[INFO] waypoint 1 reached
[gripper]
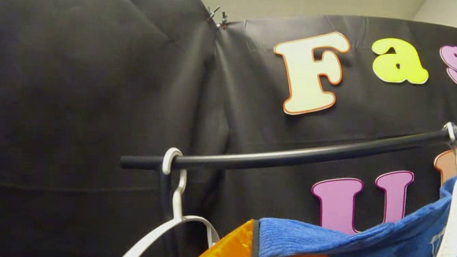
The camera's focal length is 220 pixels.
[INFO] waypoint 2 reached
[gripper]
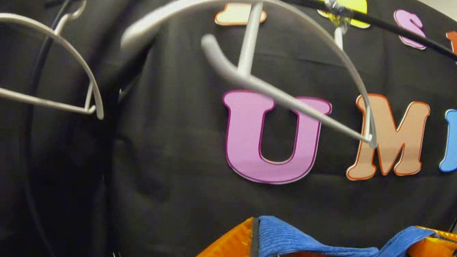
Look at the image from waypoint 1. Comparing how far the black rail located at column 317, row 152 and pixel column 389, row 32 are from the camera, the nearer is the black rail located at column 317, row 152.
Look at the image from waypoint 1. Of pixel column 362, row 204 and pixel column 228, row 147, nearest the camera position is pixel column 362, row 204.
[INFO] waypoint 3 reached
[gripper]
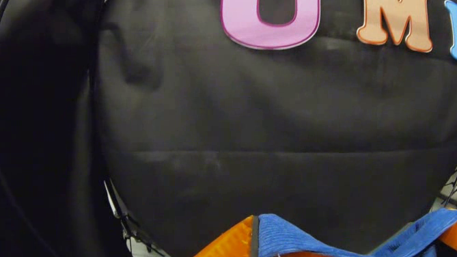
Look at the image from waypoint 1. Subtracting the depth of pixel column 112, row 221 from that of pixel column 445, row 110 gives twenty-one centimetres.
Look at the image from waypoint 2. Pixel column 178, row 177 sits sixty centimetres from the camera.
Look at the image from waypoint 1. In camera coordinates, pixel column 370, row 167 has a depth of fifty-two centimetres.
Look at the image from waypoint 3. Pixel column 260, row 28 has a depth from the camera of forty-eight centimetres.
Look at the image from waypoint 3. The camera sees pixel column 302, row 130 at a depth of fifty-three centimetres.
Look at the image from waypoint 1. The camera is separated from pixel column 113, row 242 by twenty-four centimetres.
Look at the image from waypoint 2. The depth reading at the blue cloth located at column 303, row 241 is ten centimetres.
